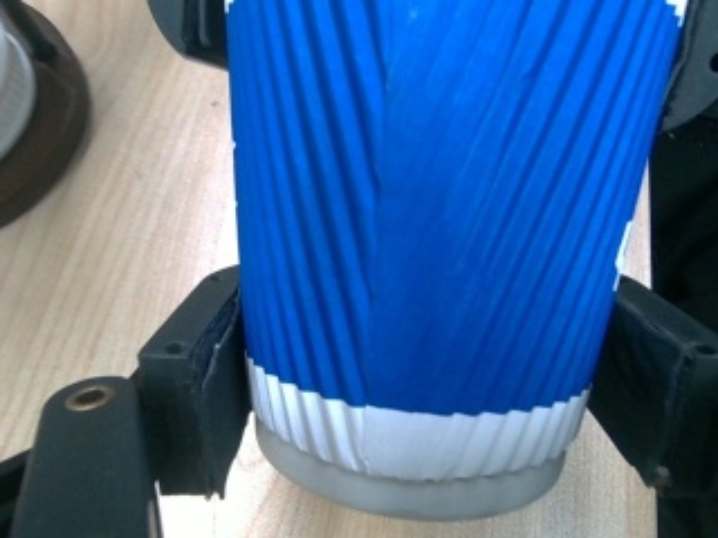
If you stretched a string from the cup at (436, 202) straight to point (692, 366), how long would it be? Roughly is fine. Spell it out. Four centimetres.
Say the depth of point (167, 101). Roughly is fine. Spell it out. Nineteen centimetres.
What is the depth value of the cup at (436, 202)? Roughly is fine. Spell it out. Five centimetres.
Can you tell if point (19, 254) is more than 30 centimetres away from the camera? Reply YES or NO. NO.
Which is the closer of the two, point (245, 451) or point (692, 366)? Point (692, 366).
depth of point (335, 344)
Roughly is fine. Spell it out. Six centimetres.
